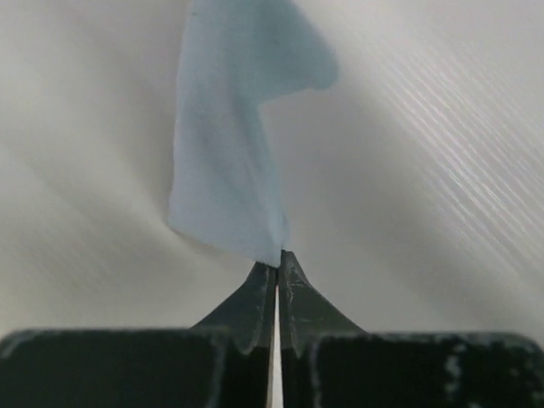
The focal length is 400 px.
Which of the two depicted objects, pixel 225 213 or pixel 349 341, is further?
pixel 225 213

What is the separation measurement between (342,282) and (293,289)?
78 mm

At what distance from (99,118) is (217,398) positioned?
0.166 m

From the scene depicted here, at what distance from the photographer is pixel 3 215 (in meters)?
0.167

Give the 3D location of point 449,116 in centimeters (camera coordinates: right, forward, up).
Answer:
(8.5, 18.9, 4.2)

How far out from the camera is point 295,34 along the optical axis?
0.185m

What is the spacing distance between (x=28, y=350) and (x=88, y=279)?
146 mm

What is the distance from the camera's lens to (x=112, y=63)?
177mm

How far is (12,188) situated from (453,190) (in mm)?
194

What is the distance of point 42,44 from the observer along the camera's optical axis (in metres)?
0.176

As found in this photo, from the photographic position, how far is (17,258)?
16.6cm

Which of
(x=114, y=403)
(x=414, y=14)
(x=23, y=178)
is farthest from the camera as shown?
(x=414, y=14)

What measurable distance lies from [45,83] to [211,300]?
117 mm

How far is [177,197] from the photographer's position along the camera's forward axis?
0.174 m

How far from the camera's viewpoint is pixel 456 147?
0.188 m

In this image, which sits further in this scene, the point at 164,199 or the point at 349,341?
the point at 164,199

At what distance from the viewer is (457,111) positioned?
0.190 meters

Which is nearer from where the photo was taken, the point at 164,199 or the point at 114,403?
the point at 114,403

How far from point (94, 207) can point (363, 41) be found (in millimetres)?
143

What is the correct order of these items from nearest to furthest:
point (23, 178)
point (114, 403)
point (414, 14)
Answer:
point (114, 403) < point (23, 178) < point (414, 14)

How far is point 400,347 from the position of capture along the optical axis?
0.033 metres

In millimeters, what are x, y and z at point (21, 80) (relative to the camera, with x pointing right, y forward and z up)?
(-107, 173, 53)

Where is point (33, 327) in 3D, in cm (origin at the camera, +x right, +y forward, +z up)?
(-9.8, 16.4, -5.1)
